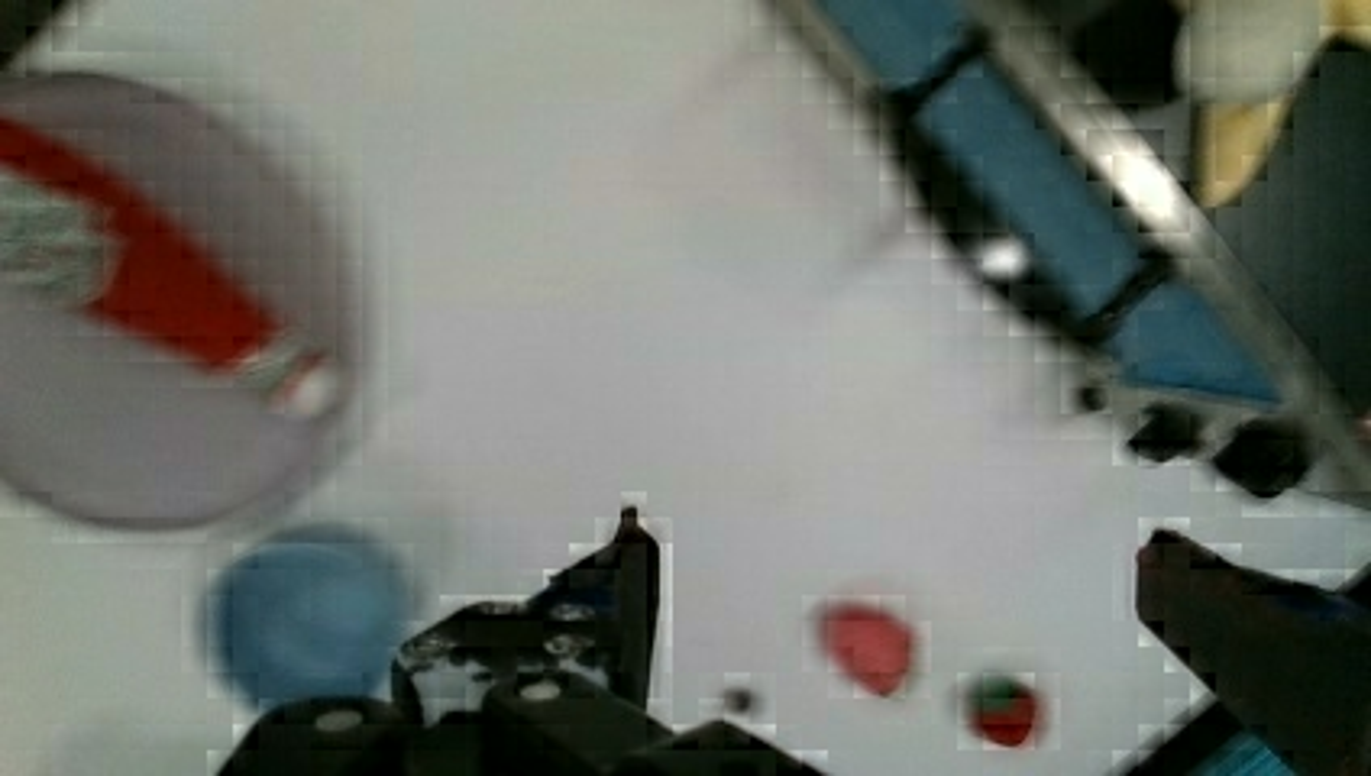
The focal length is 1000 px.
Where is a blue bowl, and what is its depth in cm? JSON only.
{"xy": [305, 606], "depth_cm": 53.8}
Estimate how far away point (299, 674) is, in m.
0.533
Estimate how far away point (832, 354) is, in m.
0.565
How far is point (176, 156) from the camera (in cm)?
48.1
